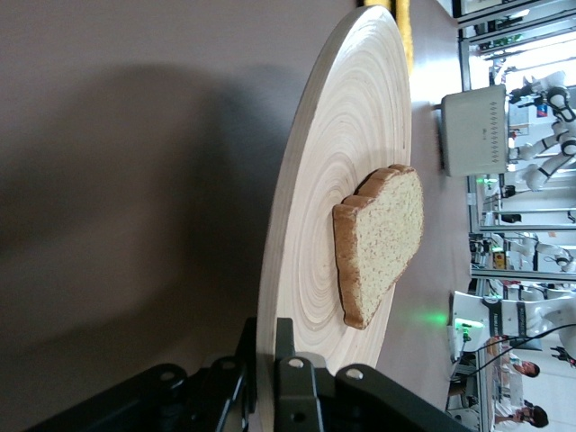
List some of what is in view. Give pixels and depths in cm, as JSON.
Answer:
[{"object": "plate", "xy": [310, 225], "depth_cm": 21.3}, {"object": "bread", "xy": [382, 238], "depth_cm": 27.7}]

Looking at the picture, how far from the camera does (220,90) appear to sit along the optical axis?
0.810 ft

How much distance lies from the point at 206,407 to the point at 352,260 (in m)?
0.173

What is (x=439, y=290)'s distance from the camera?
0.968 meters

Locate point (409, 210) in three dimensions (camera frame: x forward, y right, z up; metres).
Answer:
(0.311, 0.106, 0.009)

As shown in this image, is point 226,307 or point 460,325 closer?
point 226,307

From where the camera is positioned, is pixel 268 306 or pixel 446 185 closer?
pixel 268 306

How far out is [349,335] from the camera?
11.30 inches

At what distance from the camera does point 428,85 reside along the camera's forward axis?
936 mm

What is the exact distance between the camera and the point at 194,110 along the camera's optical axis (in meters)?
0.225

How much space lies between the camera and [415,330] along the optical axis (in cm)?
71.5

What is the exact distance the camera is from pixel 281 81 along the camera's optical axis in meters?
0.314

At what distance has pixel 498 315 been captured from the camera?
108.8 centimetres

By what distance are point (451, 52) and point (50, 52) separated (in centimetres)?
154.7

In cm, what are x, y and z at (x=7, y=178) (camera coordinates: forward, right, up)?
(14.0, -11.4, 1.7)

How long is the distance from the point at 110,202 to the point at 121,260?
3.1cm

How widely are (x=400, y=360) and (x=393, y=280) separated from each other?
0.368 meters

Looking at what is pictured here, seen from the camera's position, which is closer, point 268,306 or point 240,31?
point 268,306
